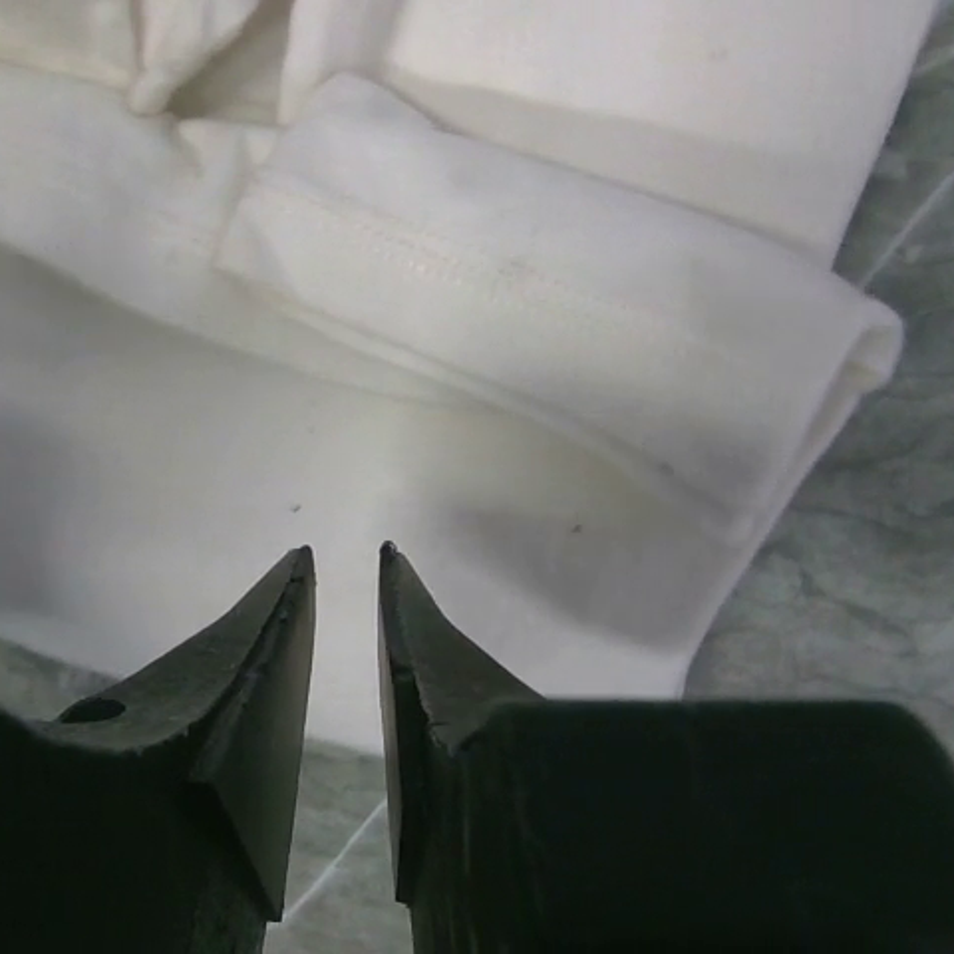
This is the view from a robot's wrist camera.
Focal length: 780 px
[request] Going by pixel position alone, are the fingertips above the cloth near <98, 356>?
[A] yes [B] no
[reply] B
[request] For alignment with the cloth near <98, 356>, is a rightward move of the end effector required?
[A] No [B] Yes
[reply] A
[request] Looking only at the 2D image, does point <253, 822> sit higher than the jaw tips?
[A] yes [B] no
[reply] B
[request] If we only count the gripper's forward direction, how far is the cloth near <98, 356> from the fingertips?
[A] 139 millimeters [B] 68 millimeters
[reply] B
